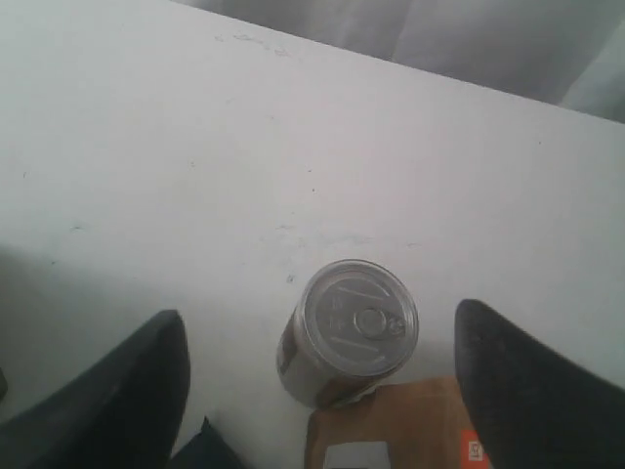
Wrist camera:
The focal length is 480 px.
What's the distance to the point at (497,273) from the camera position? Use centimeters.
Approximately 47.1 centimeters.
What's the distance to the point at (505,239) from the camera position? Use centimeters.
The depth is 49.3 centimeters.
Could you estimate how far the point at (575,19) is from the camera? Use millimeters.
About 589 millimeters from the camera.
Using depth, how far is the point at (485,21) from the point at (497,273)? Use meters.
Close to 0.336 meters.
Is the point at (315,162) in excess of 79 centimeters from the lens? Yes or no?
No.
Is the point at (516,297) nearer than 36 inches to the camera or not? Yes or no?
Yes.
